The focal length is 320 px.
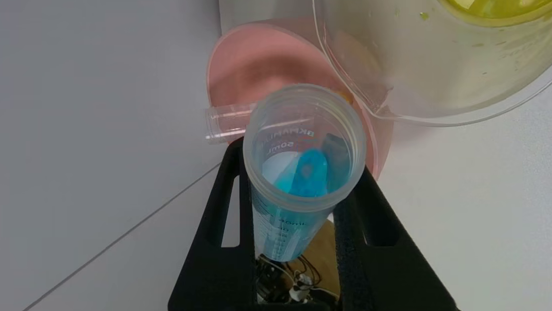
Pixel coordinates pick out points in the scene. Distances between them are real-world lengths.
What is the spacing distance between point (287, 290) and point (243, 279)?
286.7 cm

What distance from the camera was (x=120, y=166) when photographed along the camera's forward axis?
312mm

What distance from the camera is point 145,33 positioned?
0.26 m

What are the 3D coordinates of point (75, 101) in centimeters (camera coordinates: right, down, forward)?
(-15.7, -4.3, 24.5)

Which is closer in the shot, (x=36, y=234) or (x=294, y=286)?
(x=36, y=234)

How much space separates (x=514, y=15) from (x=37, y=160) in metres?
0.33

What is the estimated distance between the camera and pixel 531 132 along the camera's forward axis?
0.657ft

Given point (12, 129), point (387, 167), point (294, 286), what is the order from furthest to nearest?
1. point (294, 286)
2. point (387, 167)
3. point (12, 129)

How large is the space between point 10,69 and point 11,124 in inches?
1.56

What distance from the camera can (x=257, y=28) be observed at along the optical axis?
193 millimetres

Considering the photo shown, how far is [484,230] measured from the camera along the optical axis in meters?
0.26

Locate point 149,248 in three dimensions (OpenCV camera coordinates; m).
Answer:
(-0.165, 0.121, 0.412)

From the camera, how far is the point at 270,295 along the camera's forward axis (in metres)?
2.68

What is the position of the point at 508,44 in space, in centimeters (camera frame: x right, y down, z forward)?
(12.4, -5.9, 17.7)

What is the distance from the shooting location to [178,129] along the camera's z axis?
35.1 cm

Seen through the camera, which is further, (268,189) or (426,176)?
(426,176)

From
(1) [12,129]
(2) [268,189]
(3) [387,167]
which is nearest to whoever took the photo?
(2) [268,189]

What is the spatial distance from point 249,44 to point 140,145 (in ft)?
0.52

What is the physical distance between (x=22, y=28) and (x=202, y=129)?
0.21 metres

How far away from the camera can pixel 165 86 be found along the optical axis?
0.31 m

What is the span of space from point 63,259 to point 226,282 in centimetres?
32.2

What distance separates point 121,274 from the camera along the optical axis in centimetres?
39.4

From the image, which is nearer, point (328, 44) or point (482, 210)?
point (328, 44)
